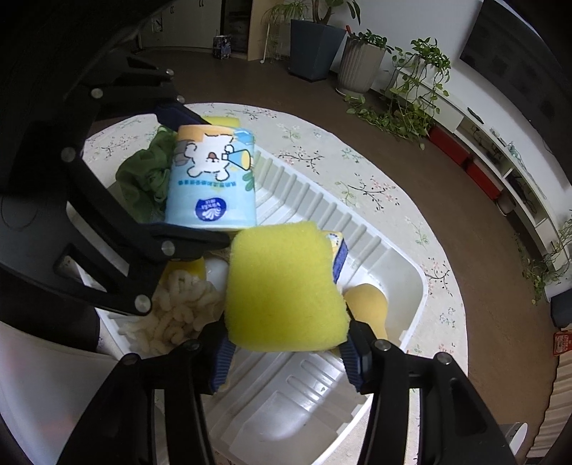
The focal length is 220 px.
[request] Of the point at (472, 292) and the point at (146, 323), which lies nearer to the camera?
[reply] The point at (146, 323).
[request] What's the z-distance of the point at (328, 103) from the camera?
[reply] Around 1225 millimetres.
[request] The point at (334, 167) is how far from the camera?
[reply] Around 239 millimetres.
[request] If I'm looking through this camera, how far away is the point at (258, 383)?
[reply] Around 133 millimetres.
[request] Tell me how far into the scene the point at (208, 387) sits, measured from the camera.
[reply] Around 61 millimetres.
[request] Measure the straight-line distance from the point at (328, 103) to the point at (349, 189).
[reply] Around 1370 millimetres.
